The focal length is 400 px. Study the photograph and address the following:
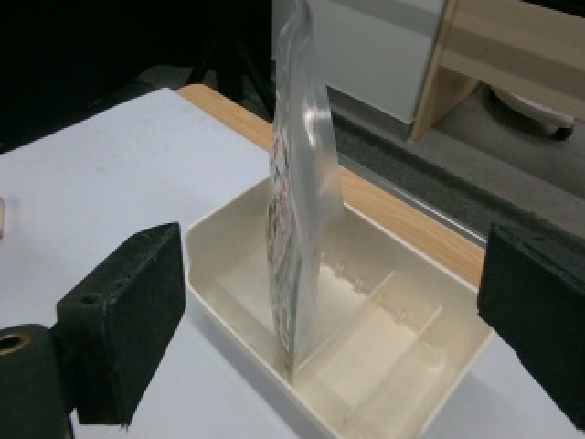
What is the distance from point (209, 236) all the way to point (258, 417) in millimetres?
157

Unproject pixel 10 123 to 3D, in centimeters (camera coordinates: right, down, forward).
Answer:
(-94.2, -32.1, 132.6)

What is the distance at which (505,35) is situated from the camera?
45.99 inches

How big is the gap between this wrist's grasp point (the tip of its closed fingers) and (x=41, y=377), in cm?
7.5

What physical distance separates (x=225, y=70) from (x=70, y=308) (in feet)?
5.61

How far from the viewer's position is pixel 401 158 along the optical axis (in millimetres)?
1500

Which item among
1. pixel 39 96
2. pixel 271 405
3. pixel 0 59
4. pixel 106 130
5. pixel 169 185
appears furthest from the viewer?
pixel 39 96

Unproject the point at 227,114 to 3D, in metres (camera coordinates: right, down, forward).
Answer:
(-0.105, -0.171, 0.645)

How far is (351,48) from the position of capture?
151.3 centimetres

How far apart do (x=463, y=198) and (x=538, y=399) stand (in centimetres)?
111.5

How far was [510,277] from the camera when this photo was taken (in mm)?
85

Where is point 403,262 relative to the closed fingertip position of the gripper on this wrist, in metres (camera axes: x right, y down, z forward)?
(0.084, 0.030, 0.225)

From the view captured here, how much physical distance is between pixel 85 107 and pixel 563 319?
1.72 metres

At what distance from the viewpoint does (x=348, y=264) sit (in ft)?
1.29

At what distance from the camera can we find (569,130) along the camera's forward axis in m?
1.57

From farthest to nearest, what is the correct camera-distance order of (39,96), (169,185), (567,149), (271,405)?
1. (567,149)
2. (39,96)
3. (169,185)
4. (271,405)

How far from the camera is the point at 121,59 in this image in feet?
4.95

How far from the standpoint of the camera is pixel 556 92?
1153mm

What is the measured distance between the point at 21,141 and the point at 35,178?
1.14m

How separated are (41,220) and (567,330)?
0.52 metres

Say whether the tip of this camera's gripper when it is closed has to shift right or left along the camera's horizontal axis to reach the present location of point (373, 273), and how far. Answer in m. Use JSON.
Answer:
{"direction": "right", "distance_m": 0.066}

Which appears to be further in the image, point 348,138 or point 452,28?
point 348,138

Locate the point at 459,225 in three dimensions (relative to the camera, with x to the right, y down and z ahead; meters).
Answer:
(0.538, 0.021, 1.267)

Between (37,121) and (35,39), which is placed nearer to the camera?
(35,39)

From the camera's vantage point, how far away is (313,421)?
0.29 meters

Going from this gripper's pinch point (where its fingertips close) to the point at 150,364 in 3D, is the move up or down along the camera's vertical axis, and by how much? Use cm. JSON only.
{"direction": "down", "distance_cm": 2.3}

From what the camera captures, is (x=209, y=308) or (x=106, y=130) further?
(x=106, y=130)
